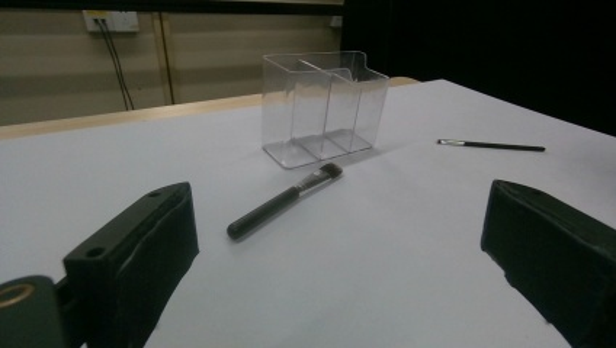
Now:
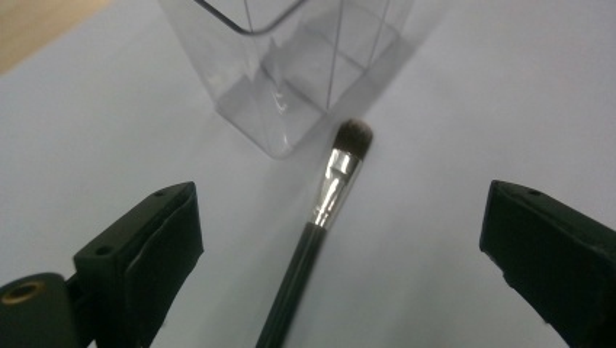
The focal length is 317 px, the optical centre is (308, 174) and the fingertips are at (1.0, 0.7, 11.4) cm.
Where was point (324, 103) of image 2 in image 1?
[318, 155]
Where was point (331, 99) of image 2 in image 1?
[323, 155]
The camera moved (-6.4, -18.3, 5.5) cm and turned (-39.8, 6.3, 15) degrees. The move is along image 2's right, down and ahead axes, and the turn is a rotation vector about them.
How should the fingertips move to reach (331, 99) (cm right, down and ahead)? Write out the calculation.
Match in image 1: (323, 155)
Lens distortion: small
Corrected for the turn = (323, 155) rotated by (39.8, -6.3, -15) degrees = (241, -121)
Parallax in y = -121 - 99 = -220 px
Pixels from centre = -121 - 174 = -295 px
Depth = (focal length · move down - pixels from centre · move ahead) / parallax = (317 · (-18.3) - (-295) · 5.5) / (-220) = (-5801.1 - (-1622.5)) / (-220) = -4178.6 / (-220) = 19.0 cm
Right of the camera = (x - centre x) · depth / focal length = (331 - 308) · 19.0 / 317 = 1.4 cm
Down from the camera = (y - centre y) · depth / focal length = (99 - 174) · 19.0 / 317 = -4.5 cm
From the fingertips = (right, down, depth) - fingertips = (1.4, -4.5, 19.0) - (1.0, 0.7, 11.4) = (0.4, -5.2, 7.6) cm
Would the fingertips close on that exact spot? no
